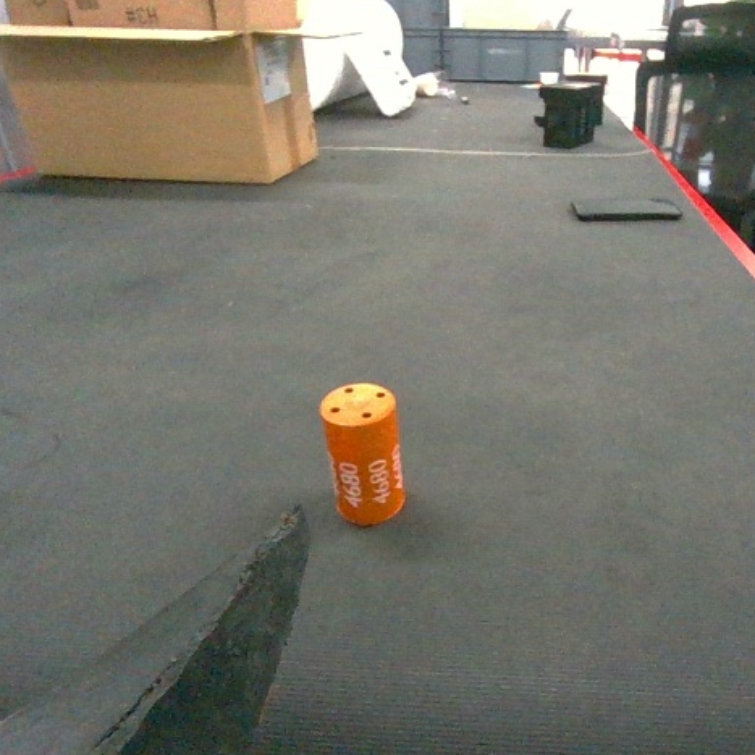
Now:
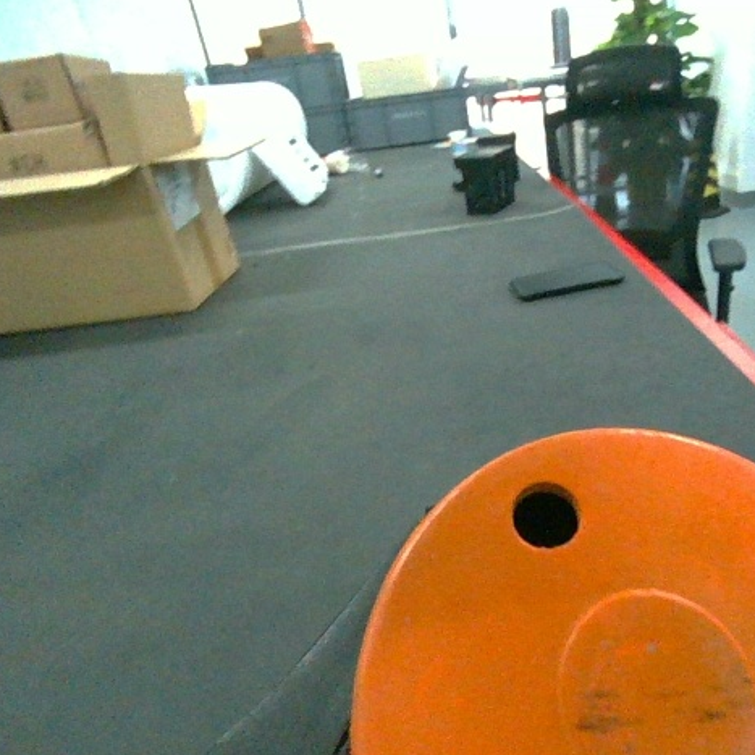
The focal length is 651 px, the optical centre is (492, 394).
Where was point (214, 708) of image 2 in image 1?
[241, 460]
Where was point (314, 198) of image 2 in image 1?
[398, 111]
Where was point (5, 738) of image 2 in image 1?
[70, 450]
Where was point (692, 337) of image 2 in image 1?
[736, 270]
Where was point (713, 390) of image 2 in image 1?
[743, 313]
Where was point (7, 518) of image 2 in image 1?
[85, 309]
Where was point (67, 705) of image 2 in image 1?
[121, 438]
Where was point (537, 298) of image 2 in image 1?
[594, 219]
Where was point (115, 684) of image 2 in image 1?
[161, 432]
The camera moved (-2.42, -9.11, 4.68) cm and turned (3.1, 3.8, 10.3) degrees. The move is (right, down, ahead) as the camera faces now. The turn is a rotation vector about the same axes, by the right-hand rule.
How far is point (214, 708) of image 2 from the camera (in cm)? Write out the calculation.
In image 1: (241, 460)
Lens distortion: small
Corrected for the turn = (241, 460) rotated by (-3.1, -3.8, -10.3) degrees = (208, 548)
Disparity in y = 548 - 708 = -160 px
Pixels from centre = 548 - 394 = 154 px
Depth = (focal length · move down - pixels from centre · move ahead) / disparity = (651 · (-9.11) - 154 · 4.68) / (-160) = (-5930.61 - 720.72) / (-160) = -6651.33 / (-160) = 41.6 cm
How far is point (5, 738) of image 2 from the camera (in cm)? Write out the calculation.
In image 1: (70, 450)
Lens distortion: small
Corrected for the turn = (70, 450) rotated by (-3.1, -3.8, -10.3) degrees = (23, 572)
Disparity in y = 572 - 738 = -166 px
Pixels from centre = 572 - 394 = 178 px
Depth = (focal length · move down - pixels from centre · move ahead) / disparity = (651 · (-9.11) - 178 · 4.68) / (-166) = (-5930.61 - 833.04) / (-166) = -6763.65 / (-166) = 40.7 cm
